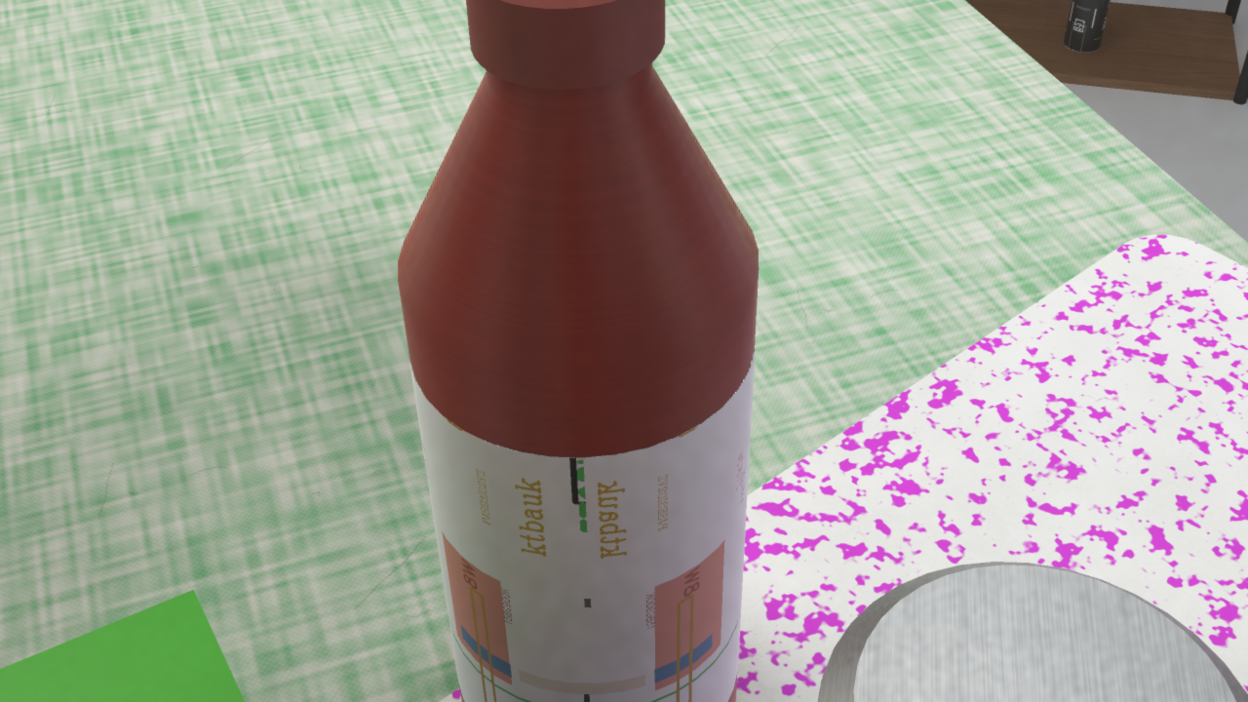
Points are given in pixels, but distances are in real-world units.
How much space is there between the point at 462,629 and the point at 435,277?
88mm

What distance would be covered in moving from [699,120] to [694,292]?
0.965 feet

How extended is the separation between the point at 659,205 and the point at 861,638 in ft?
0.255

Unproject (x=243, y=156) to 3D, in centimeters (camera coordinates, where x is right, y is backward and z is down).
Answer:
(-13.1, -50.7, -6.7)

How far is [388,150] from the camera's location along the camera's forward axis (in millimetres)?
508

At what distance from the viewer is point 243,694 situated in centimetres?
33.8

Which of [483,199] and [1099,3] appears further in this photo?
[1099,3]

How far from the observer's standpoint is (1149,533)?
37.0 cm

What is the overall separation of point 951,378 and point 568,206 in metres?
0.218

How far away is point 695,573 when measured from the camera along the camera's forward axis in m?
0.272

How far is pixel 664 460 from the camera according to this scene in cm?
24.7

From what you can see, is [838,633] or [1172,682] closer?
[1172,682]

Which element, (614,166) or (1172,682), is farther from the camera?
(614,166)

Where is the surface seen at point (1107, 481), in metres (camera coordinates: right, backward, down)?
(0.126, -0.384, 0.034)

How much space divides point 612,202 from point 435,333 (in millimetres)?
37

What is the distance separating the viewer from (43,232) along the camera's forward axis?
475 mm

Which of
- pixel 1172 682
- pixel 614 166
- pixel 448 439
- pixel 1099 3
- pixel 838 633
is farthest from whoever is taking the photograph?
pixel 1099 3

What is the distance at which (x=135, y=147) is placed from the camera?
1.680ft

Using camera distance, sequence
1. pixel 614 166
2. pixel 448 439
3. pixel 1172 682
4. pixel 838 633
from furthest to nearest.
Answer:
1. pixel 838 633
2. pixel 448 439
3. pixel 614 166
4. pixel 1172 682

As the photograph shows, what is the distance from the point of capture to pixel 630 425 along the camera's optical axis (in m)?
0.239

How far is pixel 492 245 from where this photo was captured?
0.749 ft

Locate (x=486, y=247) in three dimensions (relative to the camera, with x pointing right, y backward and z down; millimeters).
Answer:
(-21, -229, -16)

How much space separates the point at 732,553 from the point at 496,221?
0.090m
